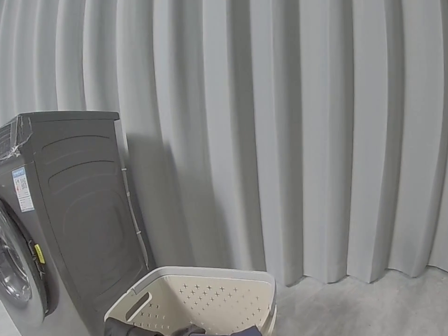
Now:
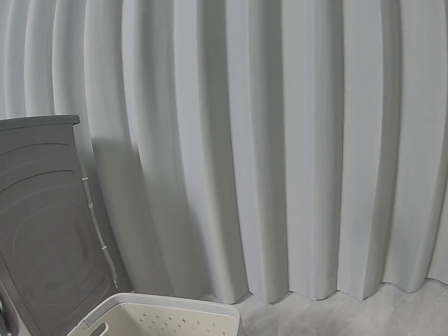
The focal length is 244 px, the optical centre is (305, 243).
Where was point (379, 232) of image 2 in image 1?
[384, 222]
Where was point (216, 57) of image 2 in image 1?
[244, 66]
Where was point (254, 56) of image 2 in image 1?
[278, 67]
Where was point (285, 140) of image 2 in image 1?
[303, 140]
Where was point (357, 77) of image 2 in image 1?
[366, 86]
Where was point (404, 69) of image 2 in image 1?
[407, 78]
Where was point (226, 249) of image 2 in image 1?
[248, 235]
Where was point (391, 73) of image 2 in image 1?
[395, 82]
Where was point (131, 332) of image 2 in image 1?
[171, 301]
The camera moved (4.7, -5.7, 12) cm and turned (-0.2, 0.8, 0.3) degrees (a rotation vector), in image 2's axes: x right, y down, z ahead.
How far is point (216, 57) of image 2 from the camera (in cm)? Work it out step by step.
Same point in image 1: (244, 66)
Lens distortion: too large to triangulate
Depth ≈ 64.8 cm
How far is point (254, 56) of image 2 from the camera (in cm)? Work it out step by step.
Same point in image 1: (278, 67)
Lens distortion: too large to triangulate
Depth ≈ 62.9 cm
